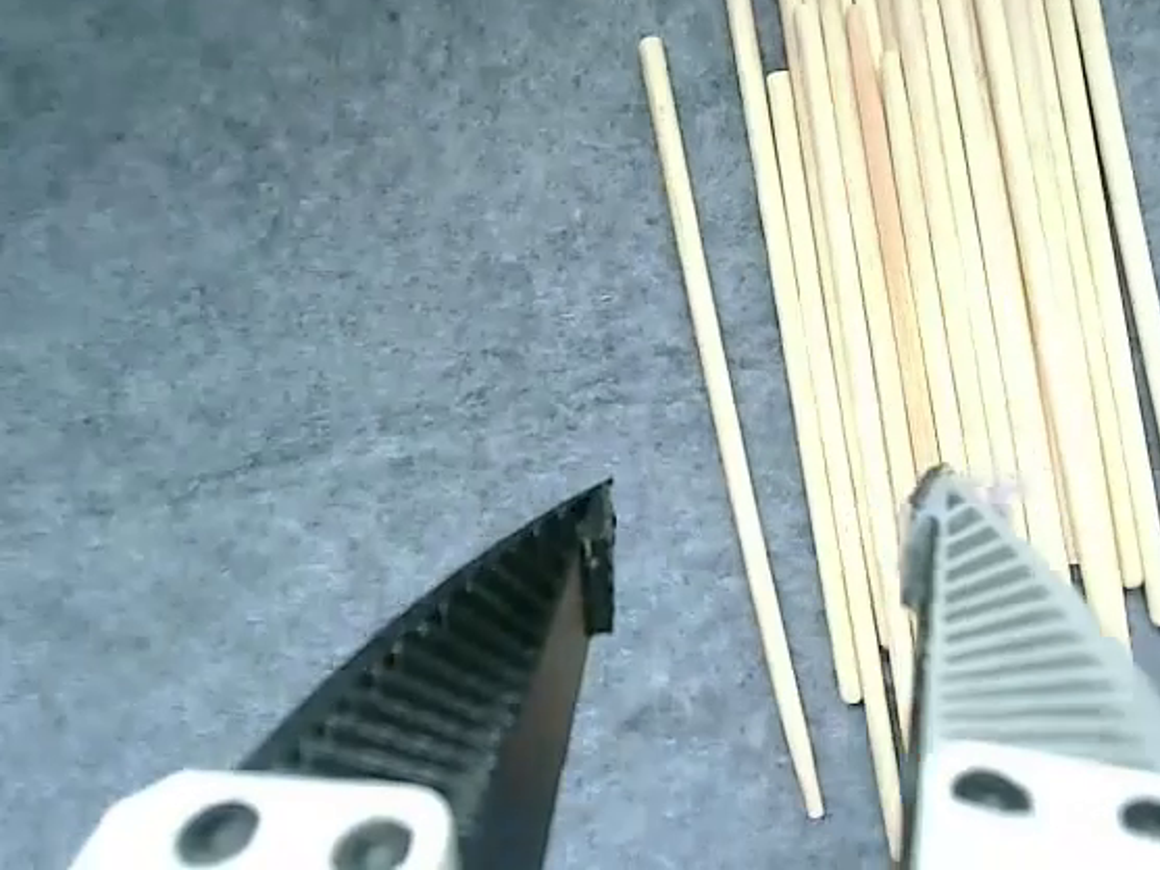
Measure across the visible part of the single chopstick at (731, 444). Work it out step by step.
Real size: about 19.5 cm
Edge pixels: (646, 39), (811, 818)
Size in pixels = sqrt((811 - 646)^2 + (818 - 39)^2) = 796 px
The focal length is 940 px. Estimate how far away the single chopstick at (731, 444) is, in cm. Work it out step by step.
Depth = focal length * real size / size in pixels = 940 * 19.5 / 796 = 23.0 cm
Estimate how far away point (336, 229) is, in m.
0.24
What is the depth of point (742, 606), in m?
0.23
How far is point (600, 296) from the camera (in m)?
0.23
